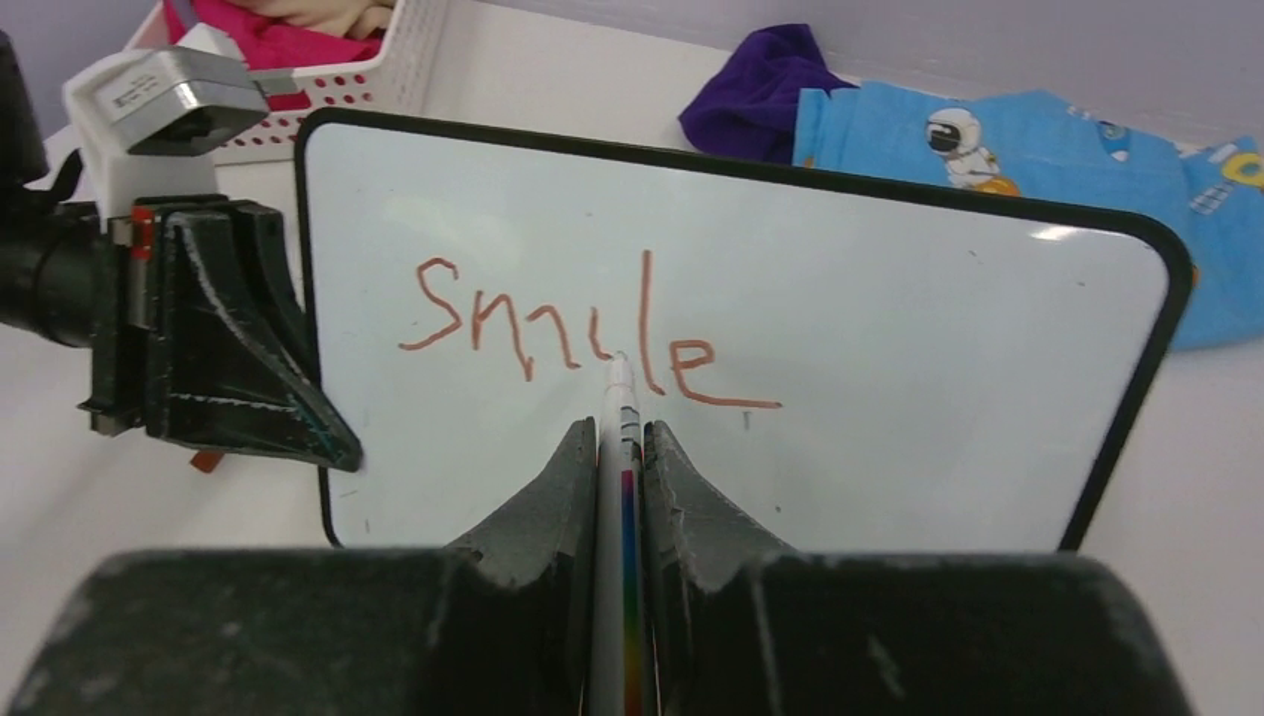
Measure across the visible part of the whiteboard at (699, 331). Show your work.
Physical size: about 29.9 cm
Opposite edges: (311, 327), (1168, 337)
Size in pixels = sqrt((1168 - 311)^2 + (337 - 327)^2) = 857 px
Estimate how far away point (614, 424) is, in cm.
15.0
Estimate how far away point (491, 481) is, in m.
0.267
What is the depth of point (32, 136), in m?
0.265
